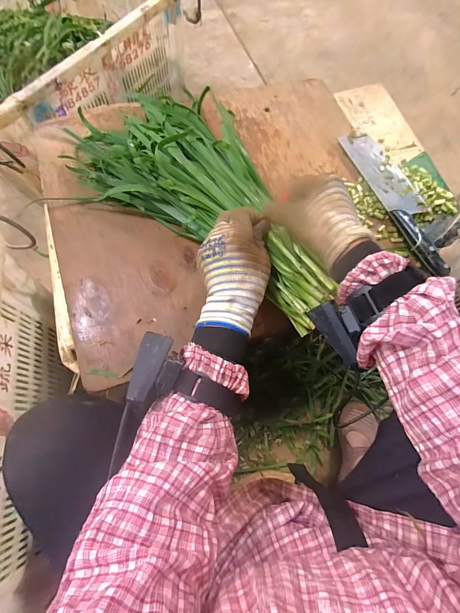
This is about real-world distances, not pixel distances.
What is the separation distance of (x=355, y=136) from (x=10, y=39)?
2.793ft

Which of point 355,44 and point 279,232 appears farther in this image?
point 355,44

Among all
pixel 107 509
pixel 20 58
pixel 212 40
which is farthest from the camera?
pixel 212 40

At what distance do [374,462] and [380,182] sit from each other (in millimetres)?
418

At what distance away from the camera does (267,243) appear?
0.389 metres

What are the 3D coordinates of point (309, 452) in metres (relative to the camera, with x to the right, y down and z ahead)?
(0.184, 0.337, 0.715)

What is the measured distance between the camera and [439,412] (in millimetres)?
226

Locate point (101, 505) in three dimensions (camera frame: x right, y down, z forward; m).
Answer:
(-0.100, 0.155, 0.242)

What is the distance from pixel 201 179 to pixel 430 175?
386mm

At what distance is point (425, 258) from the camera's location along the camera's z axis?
1.431ft

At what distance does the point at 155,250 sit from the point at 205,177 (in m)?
0.130

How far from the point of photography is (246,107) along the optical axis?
0.550 m

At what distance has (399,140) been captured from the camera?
541 mm

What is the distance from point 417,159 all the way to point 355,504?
0.540m

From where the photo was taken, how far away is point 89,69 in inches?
27.08

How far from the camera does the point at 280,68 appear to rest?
112.4 centimetres

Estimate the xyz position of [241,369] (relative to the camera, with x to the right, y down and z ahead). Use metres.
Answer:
(0.011, 0.062, 0.307)

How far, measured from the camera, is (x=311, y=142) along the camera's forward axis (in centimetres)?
52.7

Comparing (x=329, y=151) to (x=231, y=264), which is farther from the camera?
(x=329, y=151)

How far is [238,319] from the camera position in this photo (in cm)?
32.4

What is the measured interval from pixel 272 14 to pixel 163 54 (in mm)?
720

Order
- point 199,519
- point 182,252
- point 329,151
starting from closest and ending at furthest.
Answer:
1. point 199,519
2. point 182,252
3. point 329,151
